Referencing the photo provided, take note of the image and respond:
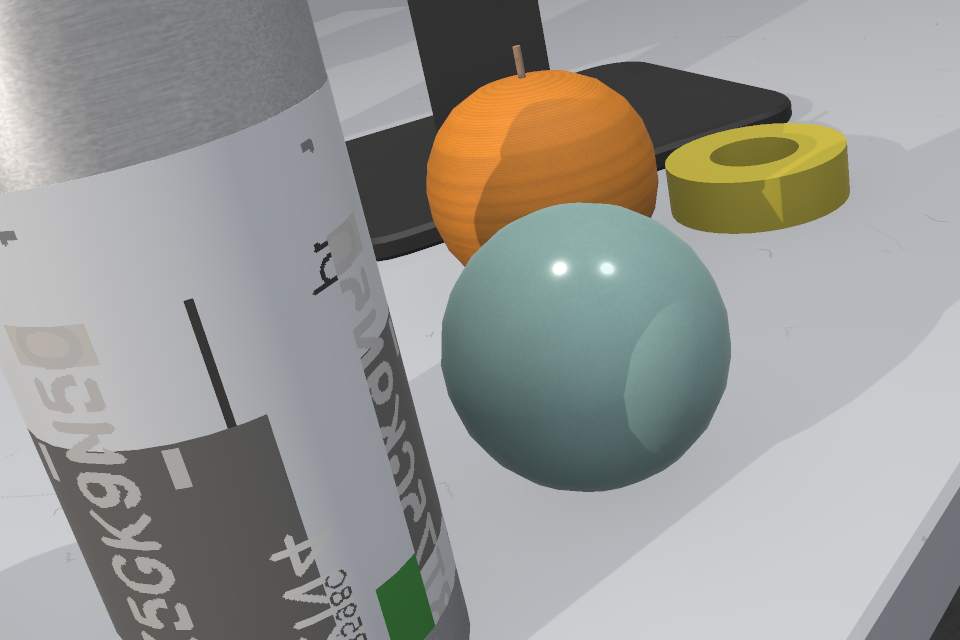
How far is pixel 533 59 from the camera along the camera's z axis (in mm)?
517

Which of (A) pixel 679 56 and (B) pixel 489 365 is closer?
(B) pixel 489 365

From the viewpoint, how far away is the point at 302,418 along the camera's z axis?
0.171 m

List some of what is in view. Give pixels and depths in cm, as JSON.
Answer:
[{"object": "ball", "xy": [585, 347], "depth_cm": 21.8}]

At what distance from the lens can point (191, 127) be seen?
0.490 ft

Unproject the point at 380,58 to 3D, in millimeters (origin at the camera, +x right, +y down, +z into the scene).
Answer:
(-77, -202, 834)

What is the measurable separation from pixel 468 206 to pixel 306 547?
17.5cm

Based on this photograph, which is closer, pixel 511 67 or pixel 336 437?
pixel 336 437

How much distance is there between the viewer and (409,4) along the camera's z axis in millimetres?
509

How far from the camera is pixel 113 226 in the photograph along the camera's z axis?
150 mm

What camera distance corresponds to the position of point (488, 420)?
232 mm

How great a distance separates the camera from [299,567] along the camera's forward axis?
0.583ft

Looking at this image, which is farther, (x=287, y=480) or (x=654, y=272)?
(x=654, y=272)

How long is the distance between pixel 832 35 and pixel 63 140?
1.796 feet

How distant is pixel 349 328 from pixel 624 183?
0.175 m

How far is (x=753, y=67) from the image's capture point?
0.581m

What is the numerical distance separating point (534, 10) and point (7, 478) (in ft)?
1.035

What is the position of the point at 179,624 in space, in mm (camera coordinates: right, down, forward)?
(-50, 51, 180)
